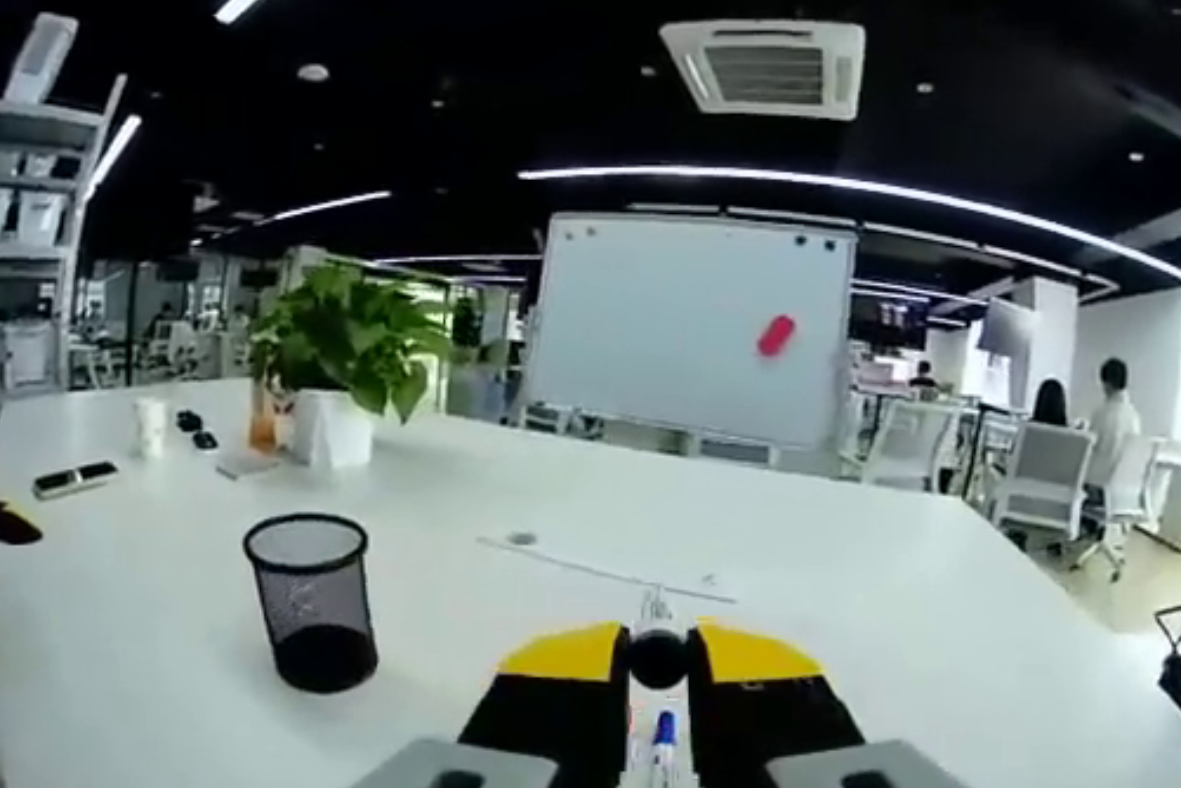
<question>If air were blown at the potted plant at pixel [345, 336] from the outside inward toward the photo's middle, which way would the potted plant be pushed, left or right?</question>
<answer>Right</answer>
<question>When the potted plant is dragged toward the photo's centre, which side of it trails, right or left?</question>
<answer>Left</answer>
